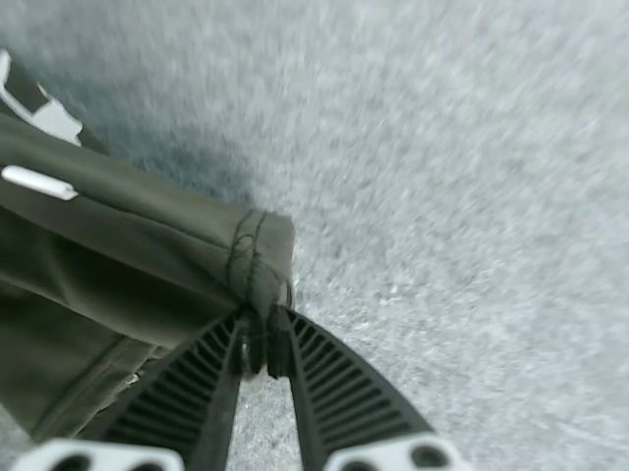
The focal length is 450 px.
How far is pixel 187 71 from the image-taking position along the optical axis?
265mm

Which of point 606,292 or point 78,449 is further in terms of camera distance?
point 606,292

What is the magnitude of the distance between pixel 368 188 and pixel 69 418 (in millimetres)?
191

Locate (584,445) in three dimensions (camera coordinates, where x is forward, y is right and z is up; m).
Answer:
(0.257, 0.159, -0.125)

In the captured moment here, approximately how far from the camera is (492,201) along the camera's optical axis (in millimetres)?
274

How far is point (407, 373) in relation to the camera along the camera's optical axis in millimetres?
252

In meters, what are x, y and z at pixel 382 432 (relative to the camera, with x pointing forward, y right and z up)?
(0.082, 0.014, -0.037)

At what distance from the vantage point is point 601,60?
300mm

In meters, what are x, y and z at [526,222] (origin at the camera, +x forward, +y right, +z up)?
(0.275, 0.133, 0.005)

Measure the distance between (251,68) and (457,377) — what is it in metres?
0.218

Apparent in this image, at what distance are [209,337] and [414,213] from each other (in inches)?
7.18

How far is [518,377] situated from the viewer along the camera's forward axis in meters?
0.259

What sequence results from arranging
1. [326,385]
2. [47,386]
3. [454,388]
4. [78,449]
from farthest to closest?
[454,388], [47,386], [326,385], [78,449]

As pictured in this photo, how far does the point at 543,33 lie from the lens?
0.298 metres

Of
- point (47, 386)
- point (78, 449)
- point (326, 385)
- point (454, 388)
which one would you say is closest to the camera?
point (78, 449)

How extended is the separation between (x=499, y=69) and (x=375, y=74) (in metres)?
0.082

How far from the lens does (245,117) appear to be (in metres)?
0.265

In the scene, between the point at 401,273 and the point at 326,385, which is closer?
the point at 326,385

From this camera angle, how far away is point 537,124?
0.287 meters

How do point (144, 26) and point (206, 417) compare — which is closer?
point (206, 417)

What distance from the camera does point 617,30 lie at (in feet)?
1.003

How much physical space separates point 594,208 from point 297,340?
0.252m

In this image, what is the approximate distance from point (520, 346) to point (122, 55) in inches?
11.33
